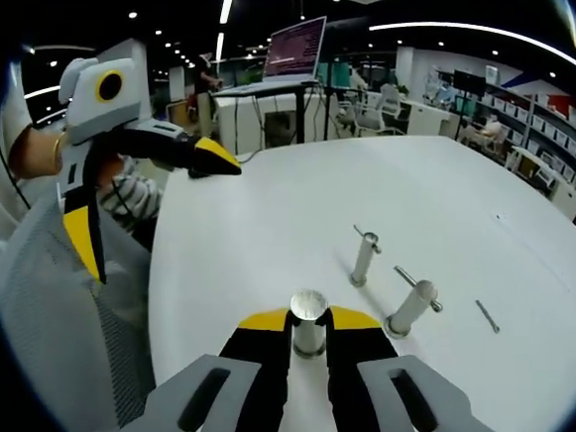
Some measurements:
Q1. Has pixel (356, 79) got more than 260 centimeters of space between it and the camera?
A1. Yes.

Q2. Has pixel (248, 275) got more than 40 centimeters of space between it and the camera?
A2. No.

Q3. Has pixel (430, 322) got more than 7.1 centimeters of space between it and the camera?
A3. Yes.

Q4. Has pixel (331, 286) got more than 30 centimeters of space between it and the camera?
A4. No.

Q5. Has pixel (157, 238) got more than 20 centimeters of space between it and the camera?
A5. Yes.

Q6. Has pixel (238, 225) got more than 50 centimeters of space between it and the camera?
A6. No.

Q7. Distance of pixel (359, 212) from camera < 70 centimeters?
A7. Yes.

